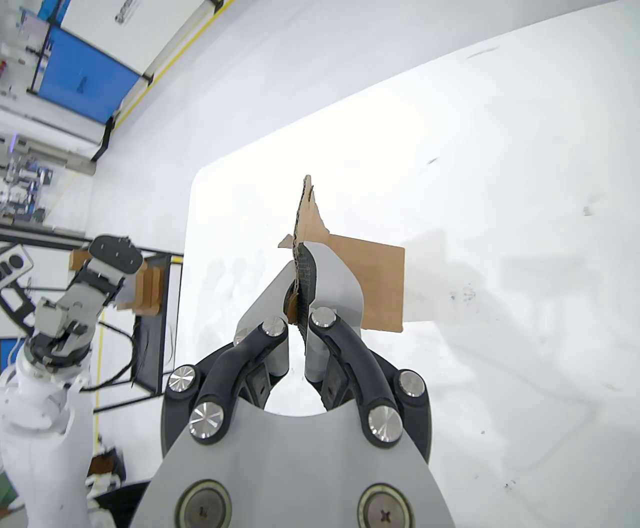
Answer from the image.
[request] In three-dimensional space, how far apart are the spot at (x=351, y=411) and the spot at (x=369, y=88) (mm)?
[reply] 433 mm
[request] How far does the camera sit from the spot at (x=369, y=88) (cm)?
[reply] 35.7 cm
